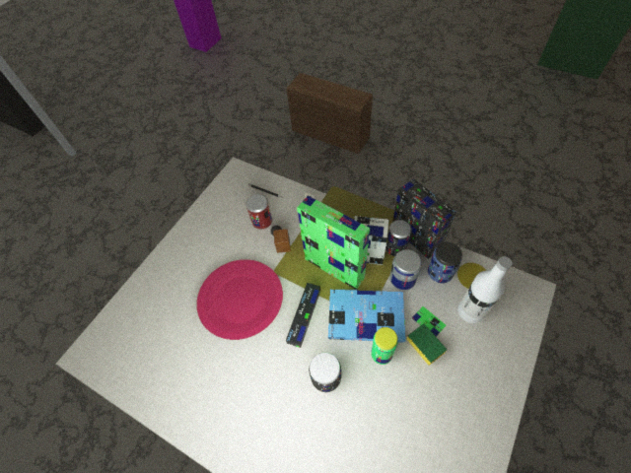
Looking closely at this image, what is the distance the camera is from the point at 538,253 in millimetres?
2190

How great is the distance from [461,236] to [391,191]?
1.604ft

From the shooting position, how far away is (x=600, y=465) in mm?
1656

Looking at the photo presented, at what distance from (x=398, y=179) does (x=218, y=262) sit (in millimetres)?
1512

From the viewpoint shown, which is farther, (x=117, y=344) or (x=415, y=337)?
(x=117, y=344)

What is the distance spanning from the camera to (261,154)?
8.878ft

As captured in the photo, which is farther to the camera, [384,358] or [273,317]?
[273,317]

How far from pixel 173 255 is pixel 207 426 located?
561 millimetres

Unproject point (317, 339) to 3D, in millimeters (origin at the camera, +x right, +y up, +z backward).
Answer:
(7, -301, -1183)

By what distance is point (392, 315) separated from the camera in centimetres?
118.9

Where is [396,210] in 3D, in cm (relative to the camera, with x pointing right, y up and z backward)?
(25.8, 8.3, -128.3)

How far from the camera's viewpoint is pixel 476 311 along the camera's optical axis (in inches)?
43.87

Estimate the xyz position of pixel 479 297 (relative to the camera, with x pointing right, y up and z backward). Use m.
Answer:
(0.426, -0.157, -1.051)

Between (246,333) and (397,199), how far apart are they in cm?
60.5

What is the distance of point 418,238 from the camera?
1276 millimetres

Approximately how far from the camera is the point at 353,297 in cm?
122.8

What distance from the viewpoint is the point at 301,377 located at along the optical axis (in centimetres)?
112.7

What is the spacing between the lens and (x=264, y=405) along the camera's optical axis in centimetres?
109.4

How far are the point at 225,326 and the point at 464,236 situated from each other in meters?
1.557

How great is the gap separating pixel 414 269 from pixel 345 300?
22.6cm
